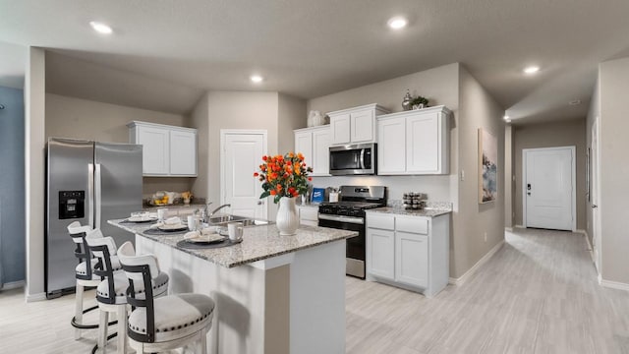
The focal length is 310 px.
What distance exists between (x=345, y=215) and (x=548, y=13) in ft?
9.38

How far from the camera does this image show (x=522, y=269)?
4.38 metres

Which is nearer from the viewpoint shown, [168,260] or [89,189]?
[168,260]

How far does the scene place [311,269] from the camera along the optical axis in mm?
1990

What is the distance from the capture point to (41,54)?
339 cm

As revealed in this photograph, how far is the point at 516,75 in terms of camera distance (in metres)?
4.22

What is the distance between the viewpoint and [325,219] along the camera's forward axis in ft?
13.8

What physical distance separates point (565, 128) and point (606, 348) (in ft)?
22.0

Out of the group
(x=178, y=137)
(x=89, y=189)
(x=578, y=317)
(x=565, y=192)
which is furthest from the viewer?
(x=565, y=192)

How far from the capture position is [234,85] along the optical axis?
4.68 m

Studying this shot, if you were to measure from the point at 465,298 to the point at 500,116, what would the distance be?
403cm

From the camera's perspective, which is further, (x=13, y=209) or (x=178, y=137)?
(x=178, y=137)

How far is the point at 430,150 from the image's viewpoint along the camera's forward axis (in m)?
3.69

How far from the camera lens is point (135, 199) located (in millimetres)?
3922

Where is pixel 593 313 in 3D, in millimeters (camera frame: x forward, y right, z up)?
(2982, 2705, -1321)

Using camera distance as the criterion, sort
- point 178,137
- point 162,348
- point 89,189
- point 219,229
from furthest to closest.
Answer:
point 178,137 → point 89,189 → point 219,229 → point 162,348

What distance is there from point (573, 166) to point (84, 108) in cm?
988

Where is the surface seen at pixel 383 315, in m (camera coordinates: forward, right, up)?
(2.95, 0.67, -1.33)

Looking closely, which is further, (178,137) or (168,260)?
(178,137)

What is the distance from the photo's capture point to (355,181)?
188 inches

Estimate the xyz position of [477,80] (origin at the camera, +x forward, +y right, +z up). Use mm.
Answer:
(4422, 2341, 1393)

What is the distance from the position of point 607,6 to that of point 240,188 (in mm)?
4642

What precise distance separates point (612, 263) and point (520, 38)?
2897 millimetres
